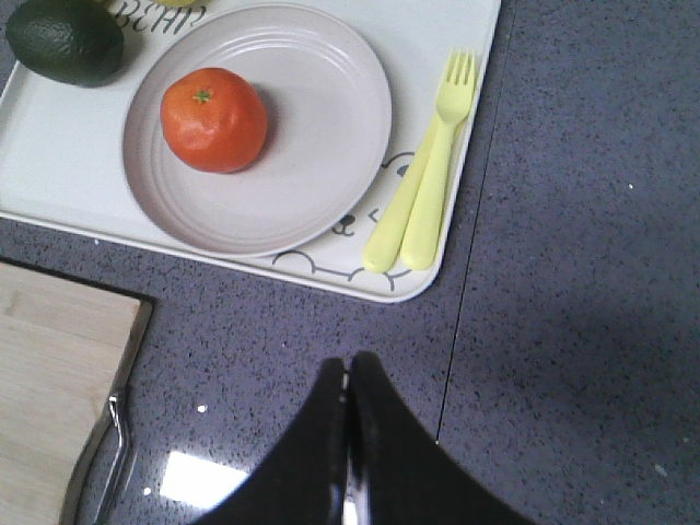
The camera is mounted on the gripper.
Prompt: Looking at a transparency of this image from its reverse side, is the cutting board located at column 71, row 334 to the left or right?
Response: right

Prompt: If this photo were rotated a quarter turn clockwise, which part would the cutting board located at column 71, row 334 end up in, bottom or top?
Response: top

